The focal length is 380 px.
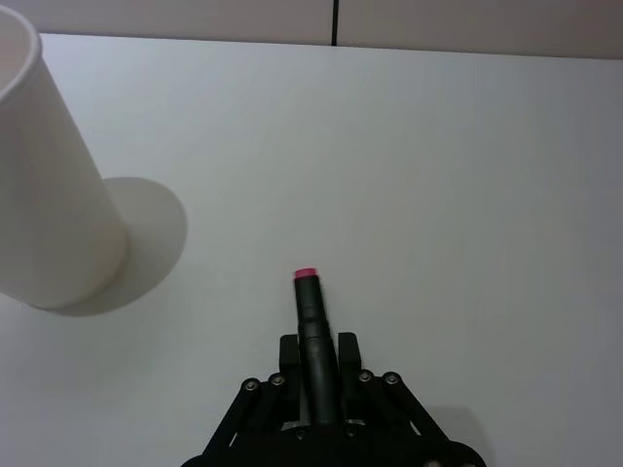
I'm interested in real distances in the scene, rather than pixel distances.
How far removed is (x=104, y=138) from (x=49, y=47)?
14.1cm

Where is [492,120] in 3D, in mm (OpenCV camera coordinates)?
(137, -86, 286)

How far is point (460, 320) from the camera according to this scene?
7.89 inches

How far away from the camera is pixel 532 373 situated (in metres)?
0.186

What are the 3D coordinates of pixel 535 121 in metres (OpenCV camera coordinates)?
(0.170, -0.085, 0.285)

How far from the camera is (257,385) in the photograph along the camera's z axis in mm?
147

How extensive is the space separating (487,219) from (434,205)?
0.033 meters

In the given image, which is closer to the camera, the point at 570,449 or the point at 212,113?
the point at 570,449

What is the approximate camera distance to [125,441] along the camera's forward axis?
0.169 m

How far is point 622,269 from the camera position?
0.716ft

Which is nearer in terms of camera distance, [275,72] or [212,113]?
[212,113]

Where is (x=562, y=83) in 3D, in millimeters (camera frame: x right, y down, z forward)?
(205, -123, 309)

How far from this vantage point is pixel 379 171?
257 mm

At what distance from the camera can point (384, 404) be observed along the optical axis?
0.140 m

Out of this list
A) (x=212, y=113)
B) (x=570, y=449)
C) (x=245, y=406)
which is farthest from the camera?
(x=212, y=113)

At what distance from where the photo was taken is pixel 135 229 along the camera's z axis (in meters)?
0.227

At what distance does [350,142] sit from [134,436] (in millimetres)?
215

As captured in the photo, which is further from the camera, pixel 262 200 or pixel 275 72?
pixel 275 72

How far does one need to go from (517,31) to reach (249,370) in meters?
0.330

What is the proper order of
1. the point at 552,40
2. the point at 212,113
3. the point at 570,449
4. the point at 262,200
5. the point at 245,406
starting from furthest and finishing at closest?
1. the point at 552,40
2. the point at 212,113
3. the point at 262,200
4. the point at 570,449
5. the point at 245,406

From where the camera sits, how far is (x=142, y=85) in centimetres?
30.9

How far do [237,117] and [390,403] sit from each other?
8.81 inches

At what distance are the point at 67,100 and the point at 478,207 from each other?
0.315m
